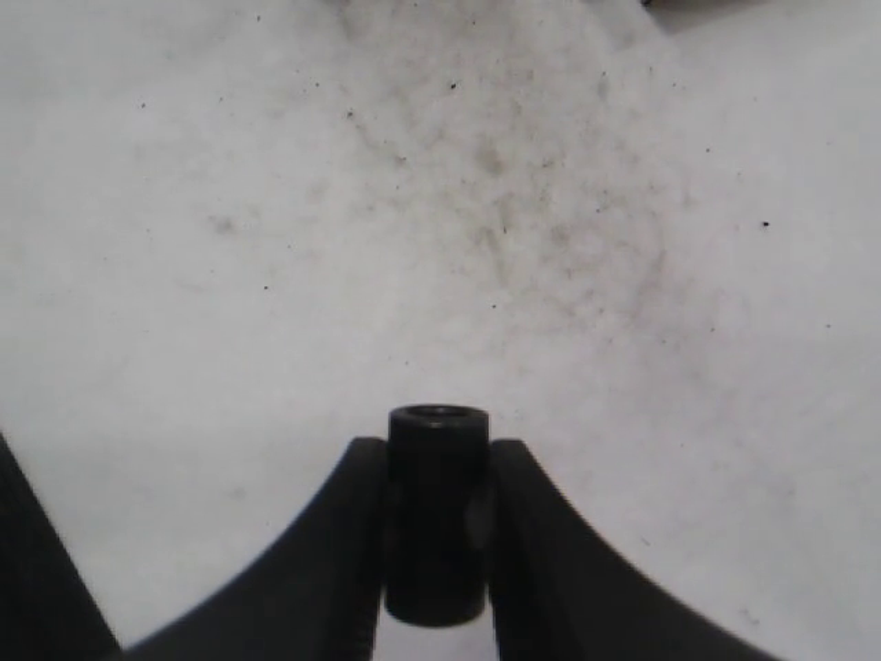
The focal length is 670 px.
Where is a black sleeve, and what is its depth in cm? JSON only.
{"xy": [437, 518], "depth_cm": 10.6}
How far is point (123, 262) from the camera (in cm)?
30.3
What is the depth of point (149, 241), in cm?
30.6
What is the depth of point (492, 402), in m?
0.32
